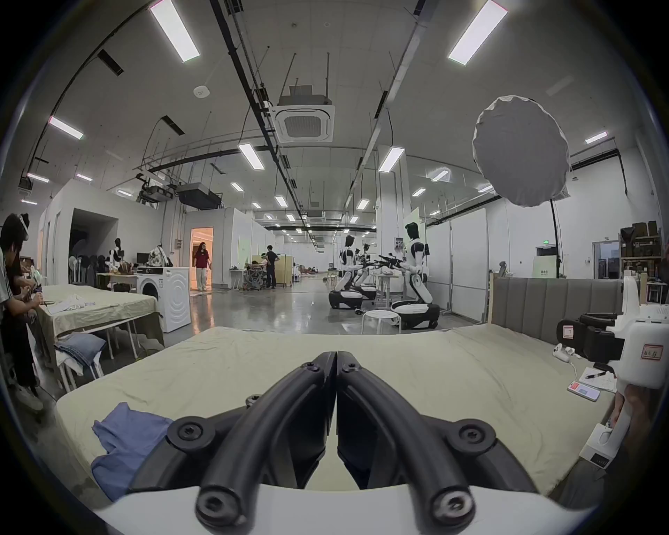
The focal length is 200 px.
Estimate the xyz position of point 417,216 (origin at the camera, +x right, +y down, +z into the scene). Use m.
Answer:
(1.676, -1.052, 3.685)

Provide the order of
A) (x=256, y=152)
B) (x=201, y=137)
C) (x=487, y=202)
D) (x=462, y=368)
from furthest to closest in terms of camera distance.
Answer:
(x=487, y=202) → (x=201, y=137) → (x=256, y=152) → (x=462, y=368)

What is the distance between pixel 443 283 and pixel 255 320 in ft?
11.847

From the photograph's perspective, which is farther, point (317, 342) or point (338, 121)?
point (338, 121)

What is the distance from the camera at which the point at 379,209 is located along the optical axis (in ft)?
20.907

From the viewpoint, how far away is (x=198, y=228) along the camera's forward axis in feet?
21.454

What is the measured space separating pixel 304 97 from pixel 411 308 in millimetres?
3635

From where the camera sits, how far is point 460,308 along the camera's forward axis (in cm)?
300.1

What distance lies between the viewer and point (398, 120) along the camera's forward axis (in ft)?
15.073

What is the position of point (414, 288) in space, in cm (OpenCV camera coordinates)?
(118.3, 29.3, 278.2)

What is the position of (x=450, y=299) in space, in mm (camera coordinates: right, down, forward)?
(2202, 584, 3354)

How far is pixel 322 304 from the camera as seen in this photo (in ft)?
15.446

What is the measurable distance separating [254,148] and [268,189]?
486.2cm

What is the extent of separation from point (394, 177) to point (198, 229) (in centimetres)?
768.4

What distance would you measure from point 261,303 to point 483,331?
4503 mm

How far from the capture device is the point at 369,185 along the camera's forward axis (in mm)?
7480

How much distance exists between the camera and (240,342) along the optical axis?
0.918 meters

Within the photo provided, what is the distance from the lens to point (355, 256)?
4302mm

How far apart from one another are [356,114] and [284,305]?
556.3 centimetres

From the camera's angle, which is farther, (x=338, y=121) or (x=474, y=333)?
(x=338, y=121)

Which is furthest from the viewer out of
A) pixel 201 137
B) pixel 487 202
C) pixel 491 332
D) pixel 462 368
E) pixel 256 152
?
pixel 487 202

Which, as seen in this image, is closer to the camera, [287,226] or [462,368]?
[462,368]

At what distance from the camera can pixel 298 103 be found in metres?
2.324
